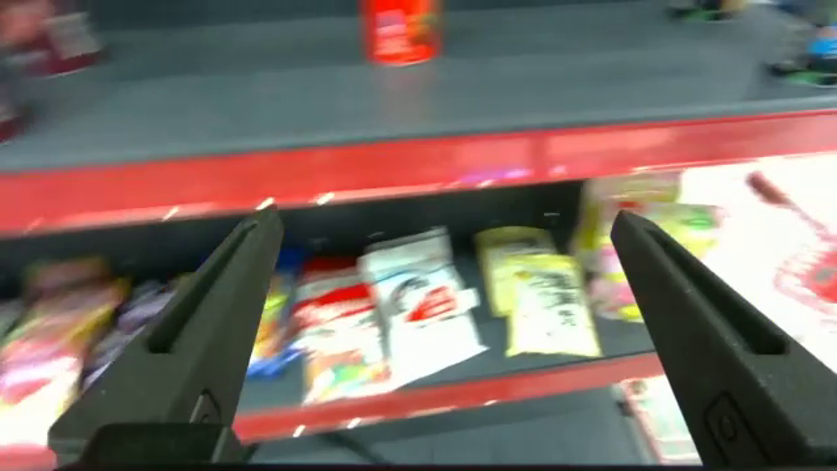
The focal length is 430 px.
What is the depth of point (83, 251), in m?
0.72
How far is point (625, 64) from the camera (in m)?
0.41
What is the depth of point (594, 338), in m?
0.67
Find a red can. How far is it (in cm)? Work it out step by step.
Pixel: (399, 20)
Edge pixels: (366, 32), (438, 32)
Span in the image = 438 - 366 = 72 px
Physical span ≈ 6.9 cm
Distance from the camera = focal length * physical span / span in the image = 430 * 6.9 / 72 = 41.2 cm
